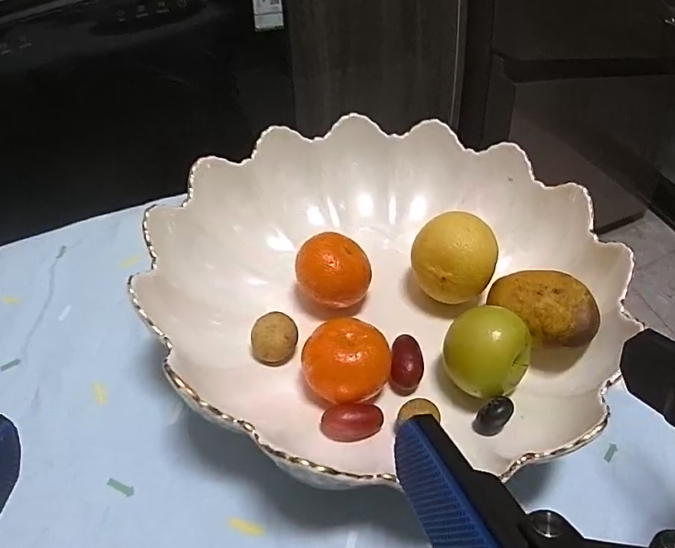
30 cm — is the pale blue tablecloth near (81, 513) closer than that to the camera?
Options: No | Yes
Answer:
Yes
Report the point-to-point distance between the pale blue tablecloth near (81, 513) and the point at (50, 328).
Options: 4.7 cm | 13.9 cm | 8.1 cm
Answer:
13.9 cm
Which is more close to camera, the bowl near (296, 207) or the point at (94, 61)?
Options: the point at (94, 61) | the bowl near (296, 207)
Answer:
the bowl near (296, 207)
